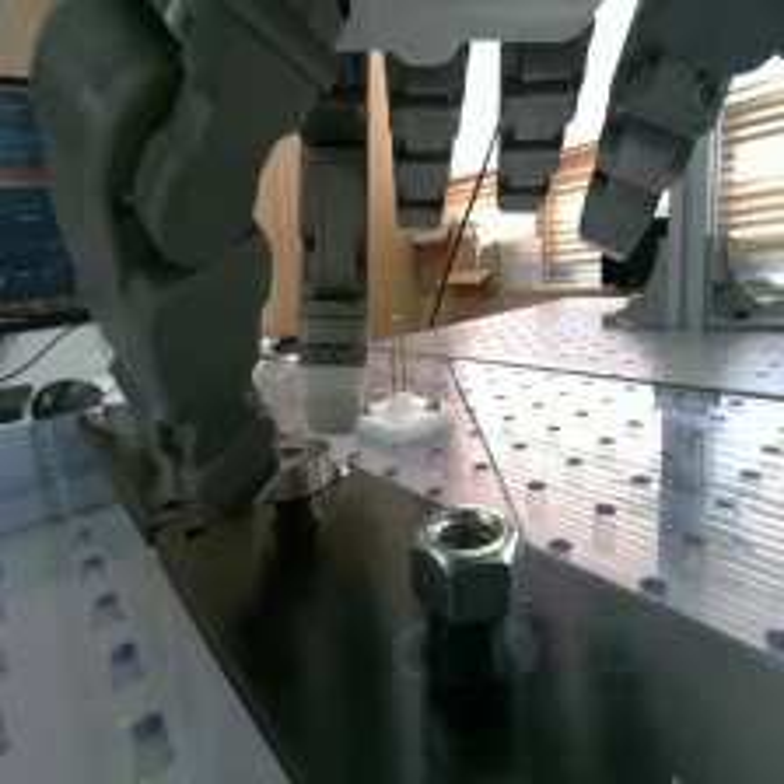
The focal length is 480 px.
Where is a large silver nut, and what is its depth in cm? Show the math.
Position in the image: (463, 558)
Edges: (411, 565), (512, 565)
Apparent span = 512 - 411 = 101 px
Actual span ~ 1.8 cm
Depth = focal length * actual span / apparent span = 480 * 1.8 / 101 = 8.6 cm
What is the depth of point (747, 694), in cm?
7.7
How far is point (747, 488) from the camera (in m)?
0.148
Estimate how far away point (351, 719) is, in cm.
7.9
